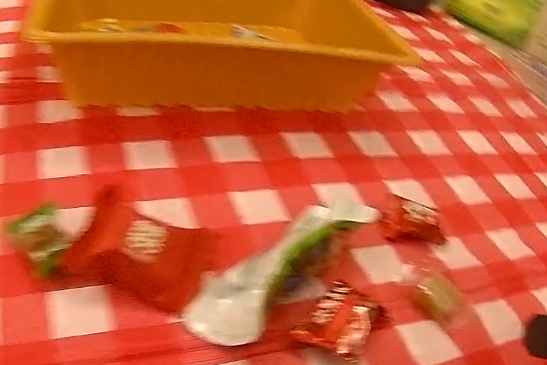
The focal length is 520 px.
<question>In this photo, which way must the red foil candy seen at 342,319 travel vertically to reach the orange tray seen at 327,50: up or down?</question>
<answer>up</answer>
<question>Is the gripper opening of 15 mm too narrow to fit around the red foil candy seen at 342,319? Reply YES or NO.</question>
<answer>YES</answer>
